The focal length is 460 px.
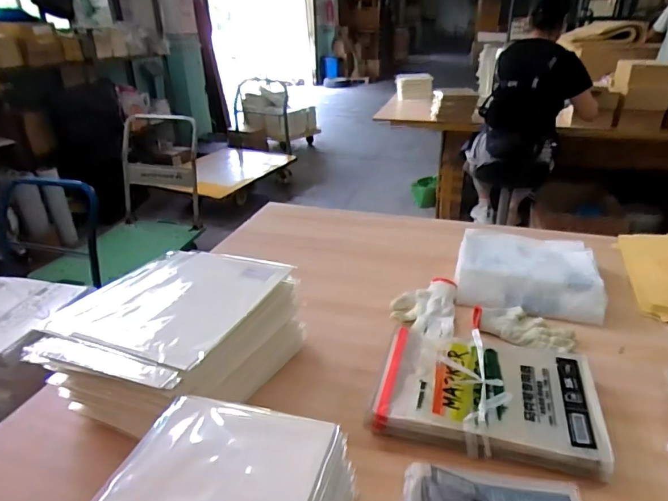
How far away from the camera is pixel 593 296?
35.84 inches

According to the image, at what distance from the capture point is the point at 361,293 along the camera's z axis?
1.069 m

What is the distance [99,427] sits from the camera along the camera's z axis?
754mm

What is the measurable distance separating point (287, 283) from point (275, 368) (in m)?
0.150

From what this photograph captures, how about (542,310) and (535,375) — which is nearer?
(535,375)

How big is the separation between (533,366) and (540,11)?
182.9cm

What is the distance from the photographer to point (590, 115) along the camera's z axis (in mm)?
2019

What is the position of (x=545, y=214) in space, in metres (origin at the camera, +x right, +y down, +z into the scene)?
(1.106, -0.188, 2.322)

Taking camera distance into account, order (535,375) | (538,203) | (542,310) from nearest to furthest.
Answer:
(535,375) < (542,310) < (538,203)

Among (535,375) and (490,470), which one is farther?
(535,375)

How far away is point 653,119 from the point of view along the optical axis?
224.1cm

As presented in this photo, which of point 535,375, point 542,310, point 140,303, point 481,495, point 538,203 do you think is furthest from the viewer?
point 538,203

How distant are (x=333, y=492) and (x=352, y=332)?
1.320ft

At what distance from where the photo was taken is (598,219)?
90.12 inches

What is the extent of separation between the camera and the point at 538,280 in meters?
0.963

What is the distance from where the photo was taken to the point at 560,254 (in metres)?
1.039

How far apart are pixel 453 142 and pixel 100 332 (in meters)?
2.302

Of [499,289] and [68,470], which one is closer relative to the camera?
[68,470]

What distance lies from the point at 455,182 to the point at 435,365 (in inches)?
85.68

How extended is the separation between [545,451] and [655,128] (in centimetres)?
232.6

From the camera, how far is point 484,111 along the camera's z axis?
85.53 inches

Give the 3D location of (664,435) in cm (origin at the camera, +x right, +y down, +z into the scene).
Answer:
(49.1, 27.6, 65.1)

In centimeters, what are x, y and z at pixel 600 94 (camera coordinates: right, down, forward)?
(137.3, -80.2, 227.3)
